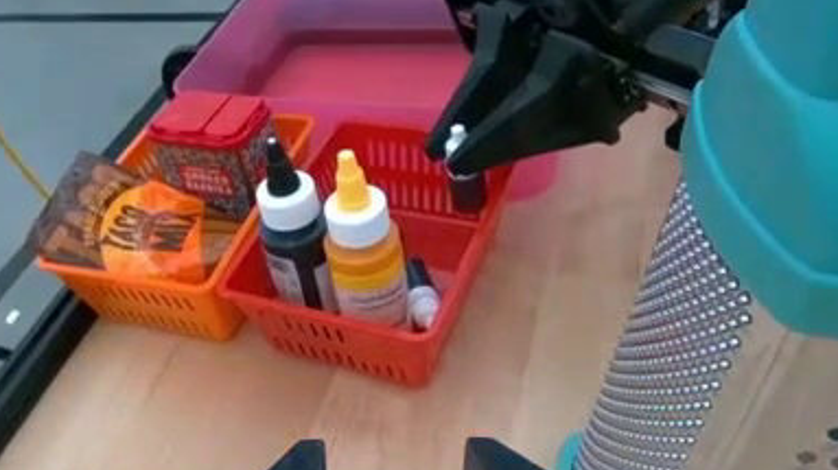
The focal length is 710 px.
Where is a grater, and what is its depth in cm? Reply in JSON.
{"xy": [797, 440], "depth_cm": 15.3}
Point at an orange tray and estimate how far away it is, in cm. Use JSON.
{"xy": [184, 309], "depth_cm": 37.5}
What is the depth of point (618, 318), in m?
0.361
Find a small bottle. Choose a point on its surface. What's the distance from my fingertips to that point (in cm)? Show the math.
Where the fingertips would meet: at (391, 463), depth ≈ 11.0 cm
Small bottle: at (366, 256), depth ≈ 30.8 cm
Forward = object depth - fingertip depth = 30.8 - 11.0 = 19.8 cm
Right of the fingertips ≈ 0.8 cm
Down from the fingertips ≈ -5.5 cm
Distance = √(forward² + right² + down²) = √(19.8² + 0.8² + (-5.5)²) = 20.6 cm
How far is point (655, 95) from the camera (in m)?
0.306
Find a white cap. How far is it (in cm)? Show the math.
Location: (287, 210)
Edge pixels: (259, 213), (315, 194)
Apparent span = √((315 - 259)² + (213 - 194)²) = 59 px
Actual span ≈ 2.6 cm
Depth = focal length × actual span / apparent span = 710 × 2.6 / 59 = 31.3 cm
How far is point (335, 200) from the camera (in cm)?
30.5
